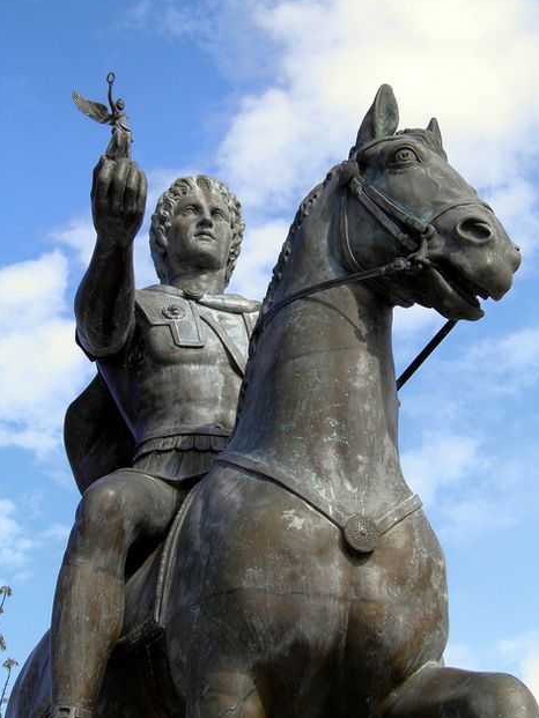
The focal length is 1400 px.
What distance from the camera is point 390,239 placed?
638cm

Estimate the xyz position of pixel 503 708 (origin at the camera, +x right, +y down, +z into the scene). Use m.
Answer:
(0.90, 1.35, 5.40)

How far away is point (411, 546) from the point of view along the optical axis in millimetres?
5953

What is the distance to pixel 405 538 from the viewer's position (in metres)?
5.95

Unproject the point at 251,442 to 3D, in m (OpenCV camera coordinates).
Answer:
(-0.08, 0.37, 6.25)

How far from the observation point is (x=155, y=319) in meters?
7.68

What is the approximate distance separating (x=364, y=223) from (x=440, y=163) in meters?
0.46

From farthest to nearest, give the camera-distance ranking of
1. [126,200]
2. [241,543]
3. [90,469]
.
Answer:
[90,469], [126,200], [241,543]

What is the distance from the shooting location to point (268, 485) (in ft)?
19.6

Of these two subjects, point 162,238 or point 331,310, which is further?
point 162,238

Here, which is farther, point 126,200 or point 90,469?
point 90,469

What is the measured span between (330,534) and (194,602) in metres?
0.66

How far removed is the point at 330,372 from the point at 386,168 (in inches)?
41.3

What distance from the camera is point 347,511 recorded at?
5.88 m

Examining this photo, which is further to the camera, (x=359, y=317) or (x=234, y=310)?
(x=234, y=310)

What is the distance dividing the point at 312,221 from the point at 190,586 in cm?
187

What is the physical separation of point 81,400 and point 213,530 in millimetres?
2379

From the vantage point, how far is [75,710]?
6.17 m

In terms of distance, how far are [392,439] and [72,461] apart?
101 inches

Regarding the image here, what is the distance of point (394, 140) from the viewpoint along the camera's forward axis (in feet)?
21.7

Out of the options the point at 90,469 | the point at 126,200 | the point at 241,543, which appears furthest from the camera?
the point at 90,469

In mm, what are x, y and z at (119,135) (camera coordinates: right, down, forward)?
(-743, -1107, 6938)

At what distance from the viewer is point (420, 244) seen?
20.5 ft
